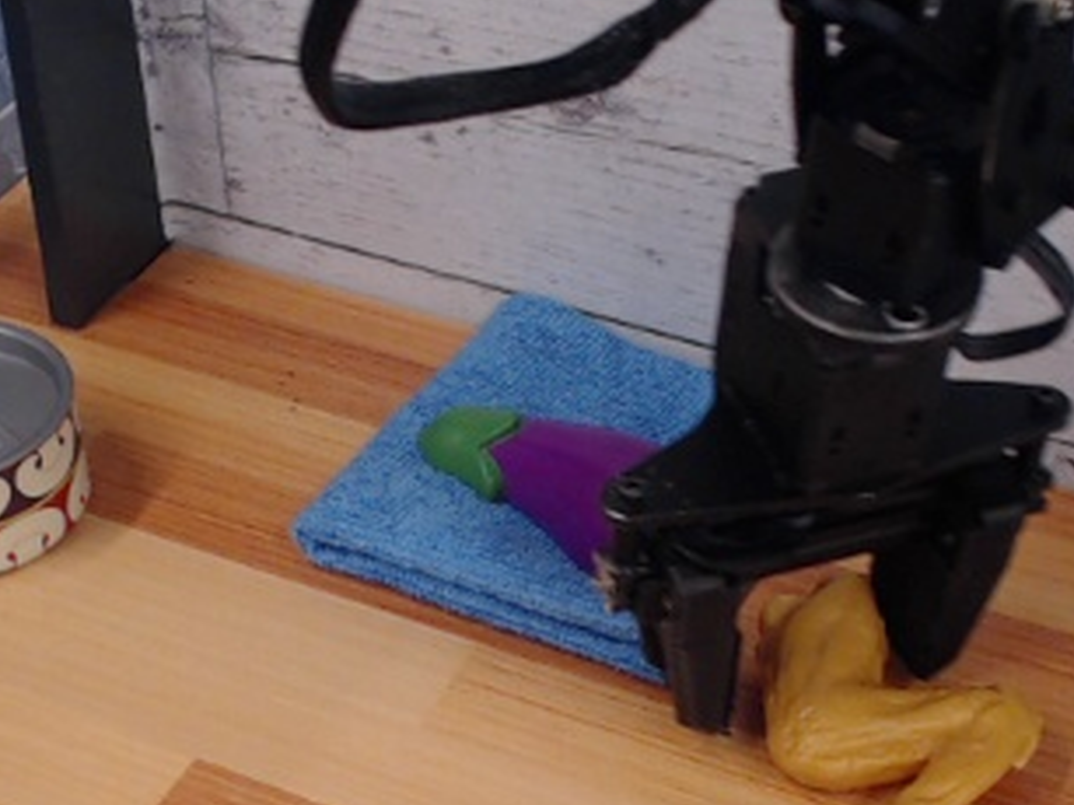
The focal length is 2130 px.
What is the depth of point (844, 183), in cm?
38.0
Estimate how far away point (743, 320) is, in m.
0.430
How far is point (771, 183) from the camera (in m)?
0.419
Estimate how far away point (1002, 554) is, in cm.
45.4
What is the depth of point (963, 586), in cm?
45.7
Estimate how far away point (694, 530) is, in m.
0.431
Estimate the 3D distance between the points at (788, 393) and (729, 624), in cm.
5.0
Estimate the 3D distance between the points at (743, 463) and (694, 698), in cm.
5.5
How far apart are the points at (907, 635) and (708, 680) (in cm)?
6.1
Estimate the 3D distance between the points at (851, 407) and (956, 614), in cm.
7.5
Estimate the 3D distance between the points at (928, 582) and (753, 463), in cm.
6.4
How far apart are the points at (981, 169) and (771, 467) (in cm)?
8.3
